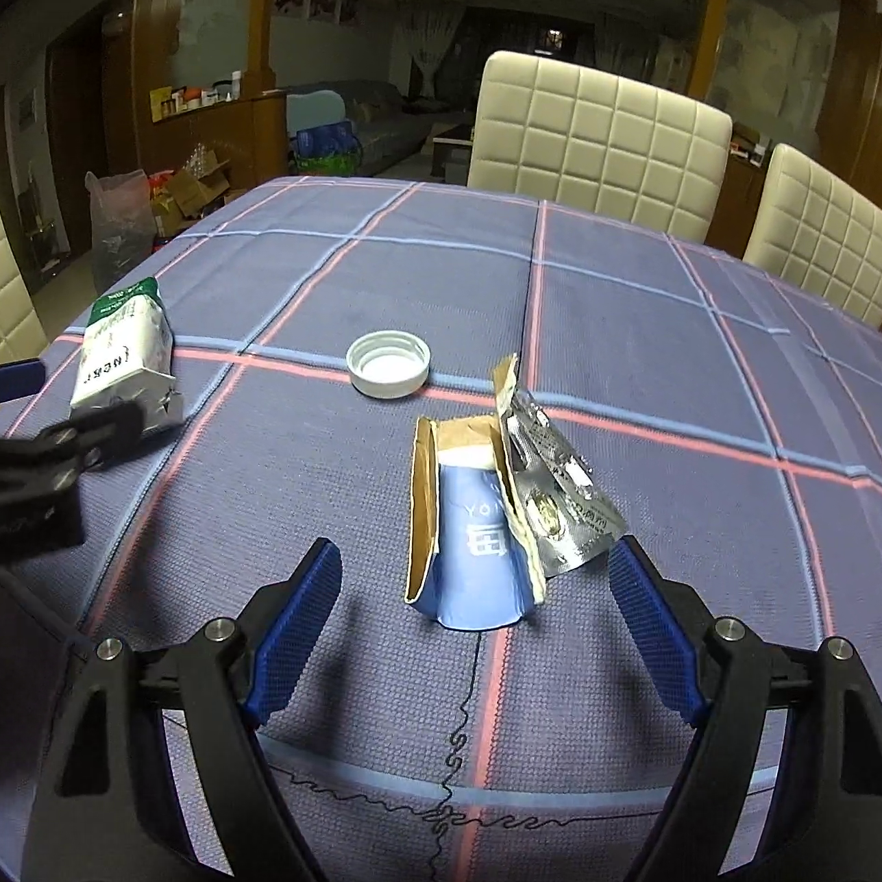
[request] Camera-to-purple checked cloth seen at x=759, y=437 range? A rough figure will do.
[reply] 21 centimetres
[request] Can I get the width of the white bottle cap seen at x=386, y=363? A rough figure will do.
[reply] 4 centimetres
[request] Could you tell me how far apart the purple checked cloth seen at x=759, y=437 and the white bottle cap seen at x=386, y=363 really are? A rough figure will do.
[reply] 22 centimetres
